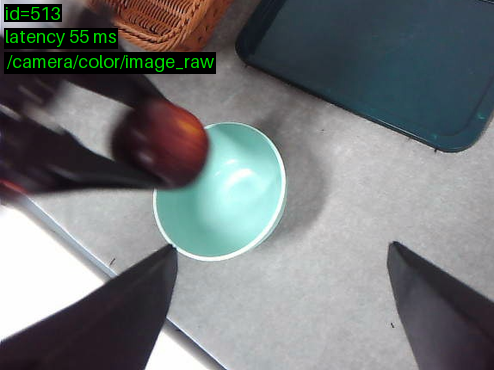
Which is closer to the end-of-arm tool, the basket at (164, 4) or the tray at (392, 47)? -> tray
